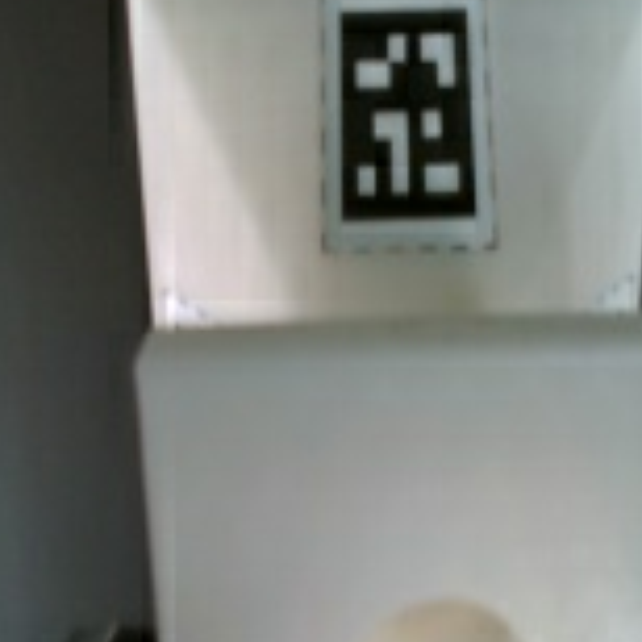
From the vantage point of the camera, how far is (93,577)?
0.142 meters

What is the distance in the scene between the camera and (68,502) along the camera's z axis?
0.139m

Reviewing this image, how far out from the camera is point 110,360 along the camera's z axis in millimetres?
132

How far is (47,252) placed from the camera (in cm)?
12.8

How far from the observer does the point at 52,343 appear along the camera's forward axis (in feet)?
0.433

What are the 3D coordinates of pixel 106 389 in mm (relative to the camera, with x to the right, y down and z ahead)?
(-42, 8, 134)

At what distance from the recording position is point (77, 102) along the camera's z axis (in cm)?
12.3

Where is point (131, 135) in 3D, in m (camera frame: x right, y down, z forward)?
(-0.034, -0.019, 0.123)

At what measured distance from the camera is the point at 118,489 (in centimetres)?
13.8

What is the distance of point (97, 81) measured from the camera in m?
0.122

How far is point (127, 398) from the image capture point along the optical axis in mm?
134

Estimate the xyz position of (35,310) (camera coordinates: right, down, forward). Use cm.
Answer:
(-5.4, -0.1, 13.1)
